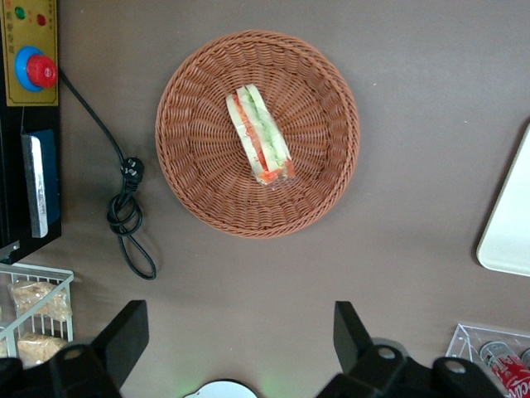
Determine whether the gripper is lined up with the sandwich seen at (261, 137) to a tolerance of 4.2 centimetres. no
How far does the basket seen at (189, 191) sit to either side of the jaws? 10.8 centimetres to the left
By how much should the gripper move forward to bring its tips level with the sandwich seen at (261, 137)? 27.1 centimetres
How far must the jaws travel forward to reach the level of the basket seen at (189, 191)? 34.5 centimetres
